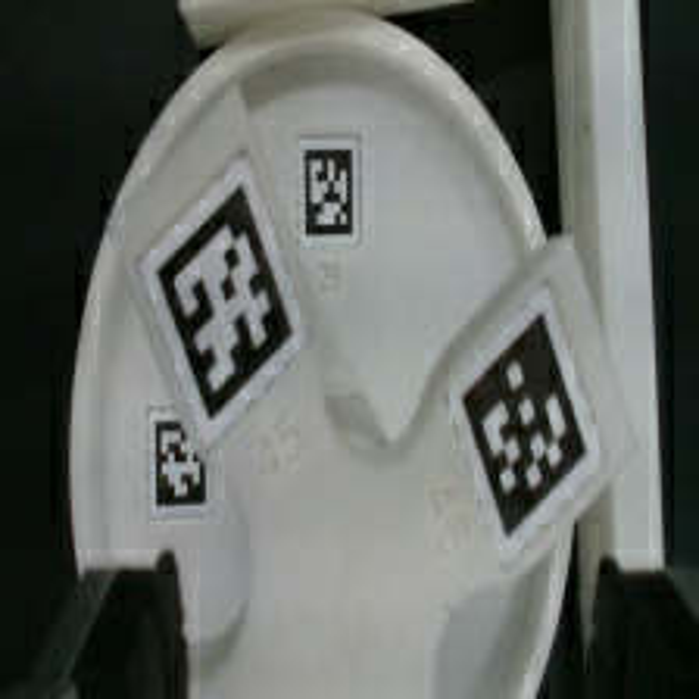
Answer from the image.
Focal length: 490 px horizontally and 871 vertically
1. Is the spot at column 338, row 638 farther from the camera than the spot at column 550, row 154, or is it the other way around?
A. the spot at column 550, row 154
B. the spot at column 338, row 638
A.
2. I'd like to know which is nearer the camera: the spot at column 354, row 179 or the spot at column 519, row 372.
A. the spot at column 519, row 372
B. the spot at column 354, row 179
A.
3. At what distance from the camera does the spot at column 435, row 394 appear?
A. 0.05 meters
B. 0.02 meters
C. 0.10 meters
C.
